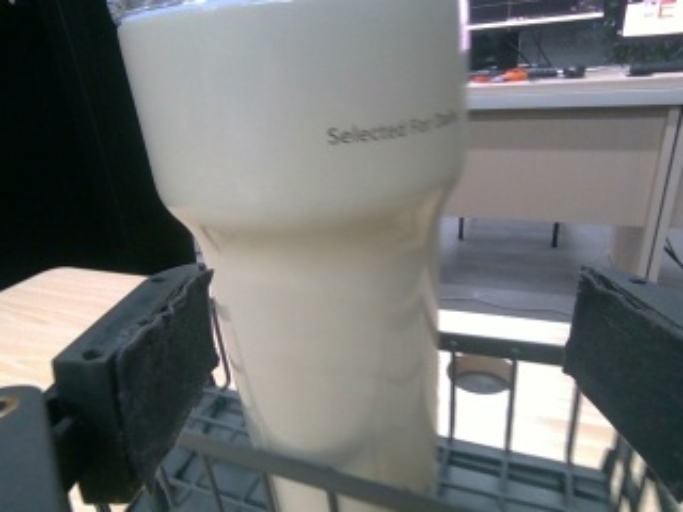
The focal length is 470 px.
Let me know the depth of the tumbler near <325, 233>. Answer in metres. The depth is 0.115 metres.
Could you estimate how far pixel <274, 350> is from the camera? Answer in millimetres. Estimated at 139 millimetres.
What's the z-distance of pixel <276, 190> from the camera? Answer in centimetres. Looks like 10.6 centimetres.
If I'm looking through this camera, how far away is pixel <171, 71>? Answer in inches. It's roughly 4.0 inches from the lens.
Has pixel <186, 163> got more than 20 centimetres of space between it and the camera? no
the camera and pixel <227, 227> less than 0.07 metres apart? no
